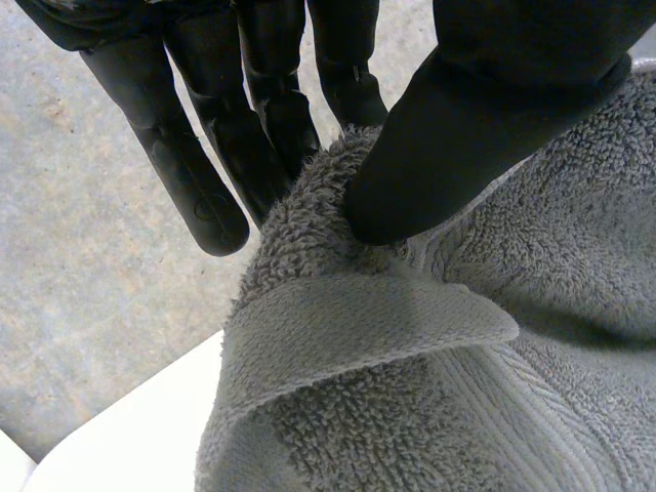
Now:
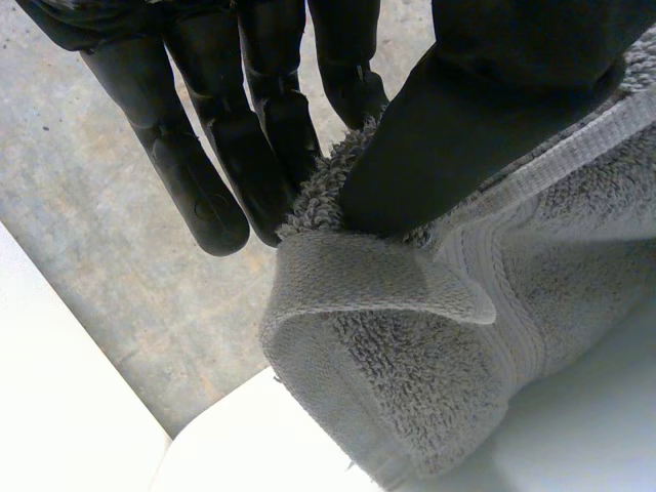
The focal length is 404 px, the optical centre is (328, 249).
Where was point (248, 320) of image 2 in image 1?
[122, 340]
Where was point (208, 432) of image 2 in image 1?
[75, 455]
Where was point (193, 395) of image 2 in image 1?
[61, 416]
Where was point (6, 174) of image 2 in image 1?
out of view
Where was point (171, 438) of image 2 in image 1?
[35, 462]
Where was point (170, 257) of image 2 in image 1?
[35, 280]
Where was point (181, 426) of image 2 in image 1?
[48, 449]
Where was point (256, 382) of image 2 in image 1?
[130, 401]
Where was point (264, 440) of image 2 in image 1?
[128, 464]
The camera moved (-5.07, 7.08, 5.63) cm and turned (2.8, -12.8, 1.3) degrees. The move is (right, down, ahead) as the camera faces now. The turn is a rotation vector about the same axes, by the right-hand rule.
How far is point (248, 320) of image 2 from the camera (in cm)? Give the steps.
Match in image 1: (122, 340)
Lens distortion: small
Without the rotation = (122, 340) rotated by (-2.8, 12.8, -1.3) degrees = (226, 356)
Parallax in y = 356 - 320 = 36 px
Pixels from centre = 356 - 249 = 107 px
Depth = (focal length * move down - pixels from centre * move ahead) / parallax = (404 * 7.08 - 107 * 5.63) / 36 = (2860.32 - 602.41) / 36 = 2257.91 / 36 = 62.7 cm
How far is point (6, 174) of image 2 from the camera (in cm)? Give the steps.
Match in image 1: out of view, so can't triangulate
Depth by eye ≈ 56.1 cm
